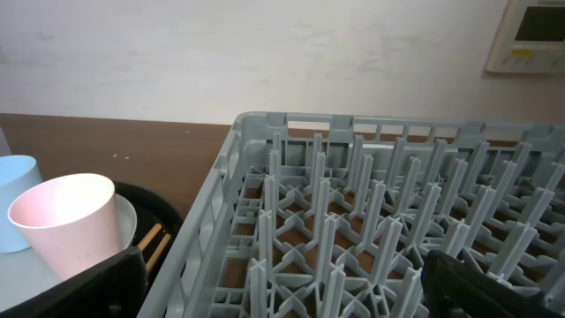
Q: Pushing the pink cup from its right side in the image, would it travel toward the middle or the edge of the photo?
A: the edge
Q: Suppose the planner mirrors the frame horizontally. Which side, left or right, holds the pink cup?
A: right
